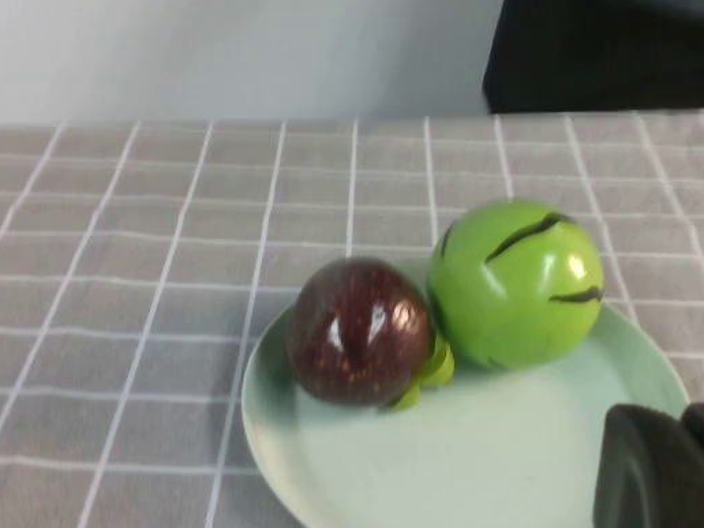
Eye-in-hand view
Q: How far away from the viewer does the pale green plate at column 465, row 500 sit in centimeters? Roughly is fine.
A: 33 centimeters
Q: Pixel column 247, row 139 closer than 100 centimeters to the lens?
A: yes
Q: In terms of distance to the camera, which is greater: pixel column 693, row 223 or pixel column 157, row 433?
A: pixel column 693, row 223
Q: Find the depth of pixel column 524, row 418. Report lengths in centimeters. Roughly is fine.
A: 36 centimeters
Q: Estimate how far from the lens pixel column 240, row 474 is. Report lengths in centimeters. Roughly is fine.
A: 35 centimeters
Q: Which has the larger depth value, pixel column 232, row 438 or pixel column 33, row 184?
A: pixel column 33, row 184
